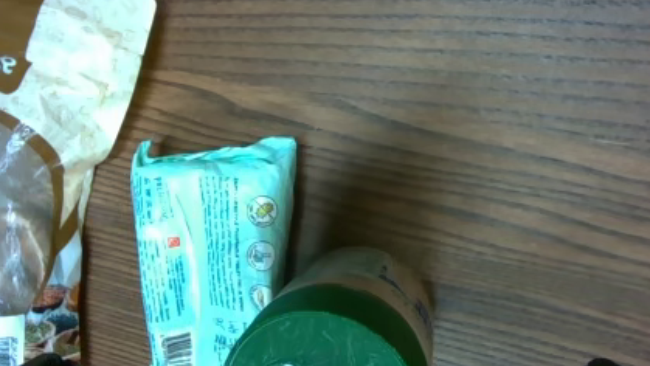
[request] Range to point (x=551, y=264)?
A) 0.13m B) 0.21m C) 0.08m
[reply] B)
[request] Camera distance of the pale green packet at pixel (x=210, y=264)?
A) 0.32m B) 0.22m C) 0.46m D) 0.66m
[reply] B)
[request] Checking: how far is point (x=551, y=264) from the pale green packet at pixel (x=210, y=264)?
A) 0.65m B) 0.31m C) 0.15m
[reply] C)
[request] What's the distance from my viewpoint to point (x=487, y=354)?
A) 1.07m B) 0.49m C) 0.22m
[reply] C)
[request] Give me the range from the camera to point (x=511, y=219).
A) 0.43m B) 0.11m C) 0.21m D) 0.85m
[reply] C)
